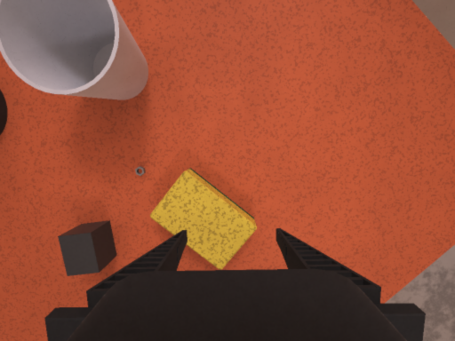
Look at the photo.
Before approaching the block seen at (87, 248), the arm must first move 15.3 centimetres to the left and 4.5 centimetres down.
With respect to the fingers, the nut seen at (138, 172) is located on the left.
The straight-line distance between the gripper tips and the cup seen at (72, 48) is 23.4 centimetres.
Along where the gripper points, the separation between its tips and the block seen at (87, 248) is 6.6 centimetres.
